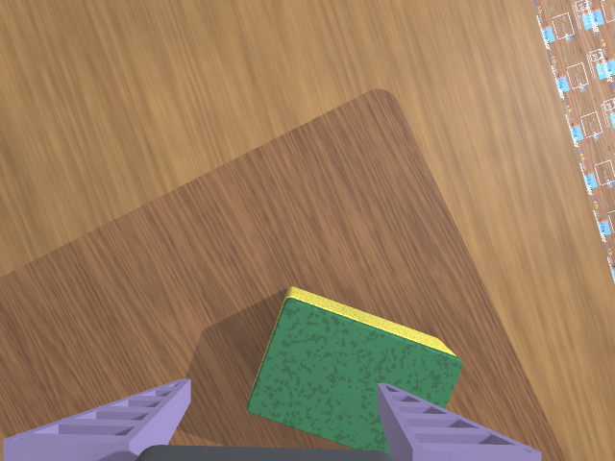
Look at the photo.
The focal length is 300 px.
I'd like the distance from the camera to the sponge @ (344,370). -> Around 183 mm.
The surface at (348,276) and the sponge @ (344,370): distance? -> Around 61 mm, point to point.
How far into the scene is the surface at (363,81), counting from the camera? -> The camera is 209 mm from the surface at (363,81).
Give me the range from the camera to the surface at (348,276). -> The camera is 215 mm from the surface at (348,276).
Give the depth of the surface at (165,275) relative to the camera. -> Maybe 214 mm.
the depth at the surface at (72,376)? -> I'd say 218 mm.
distance camera the surface at (200,232) -> The camera is 213 mm from the surface at (200,232).
